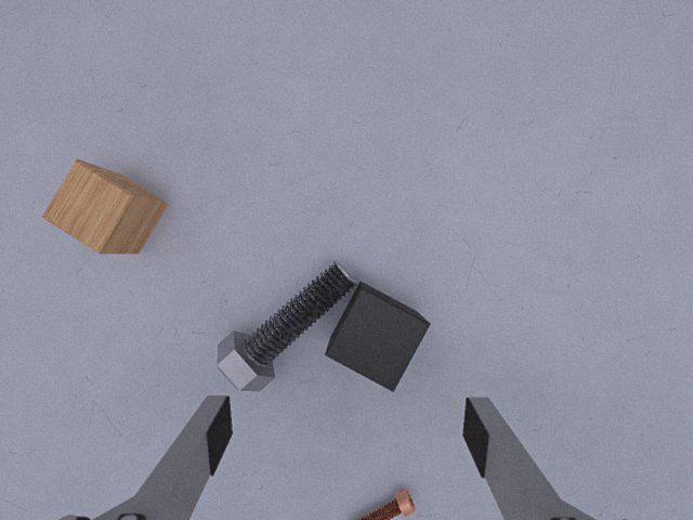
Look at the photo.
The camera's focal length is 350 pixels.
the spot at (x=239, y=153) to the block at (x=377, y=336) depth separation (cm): 4.0
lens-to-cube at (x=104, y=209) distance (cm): 17.7
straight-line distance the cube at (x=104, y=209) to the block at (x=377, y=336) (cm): 15.3
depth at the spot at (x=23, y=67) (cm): 21.4
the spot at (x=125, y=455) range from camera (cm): 21.6
